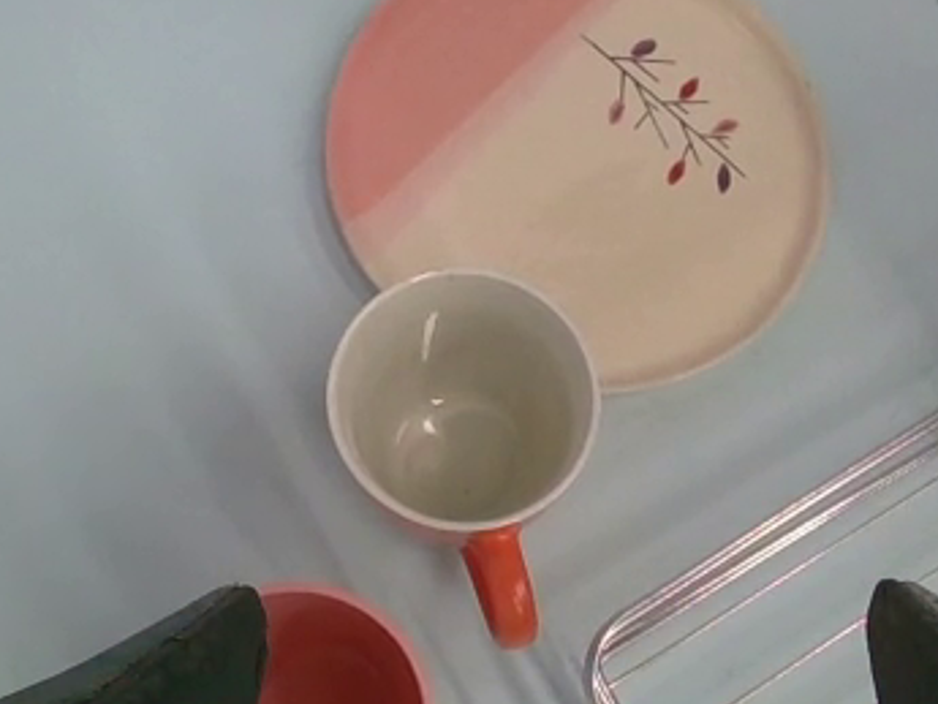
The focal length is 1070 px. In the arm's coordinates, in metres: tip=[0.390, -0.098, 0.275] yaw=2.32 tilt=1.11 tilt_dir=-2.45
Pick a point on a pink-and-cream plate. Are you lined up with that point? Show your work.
Pink-and-cream plate: pixel (569, 112)
Spot straight below the gripper: (490, 686)
Gap right in the image: about 0.030 m
Gap up in the image: about 0.238 m
Image right, in the arm's axes = (cos(yaw), sin(yaw)) = (cos(2.32), sin(2.32)) = (-0.681, 0.732)
Image up, in the arm's axes = (-sin(yaw), cos(yaw)) = (-0.732, -0.681)
Move = gap right * image right + gap up * image up = 0.030 * (-0.681, 0.732) + 0.238 * (-0.732, -0.681) = (-0.195, -0.140) m
New position = tip + move = (0.390, -0.098) + (-0.195, -0.140) = (0.195, -0.238) m
Length of the move = sqrt((-0.195)^2 + (-0.140)^2) = 0.240 m
Lined up (within 0.02 m)? 0.240 >= 0.02, so no
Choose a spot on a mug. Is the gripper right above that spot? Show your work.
Mug: pixel (466, 398)
Spot straight below the gripper: (490, 686)
Gap right in the image: about -0.010 m
Gap up in the image: about 0.111 m
Image right, in the arm's axes = (cos(yaw), sin(yaw)) = (cos(2.32), sin(2.32)) = (-0.681, 0.732)
Image up, in the arm's axes = (-sin(yaw), cos(yaw)) = (-0.732, -0.681)
Move = gap right * image right + gap up * image up = -0.010 * (-0.681, 0.732) + 0.111 * (-0.732, -0.681) = (-0.074, -0.083) m
New position = tip + move = (0.390, -0.098) + (-0.074, -0.083) = (0.316, -0.181) m
Length of the move = sqrt((-0.074)^2 + (-0.083)^2) = 0.111 m
Lined up (within 0.02 m)? 0.111 >= 0.02, so no
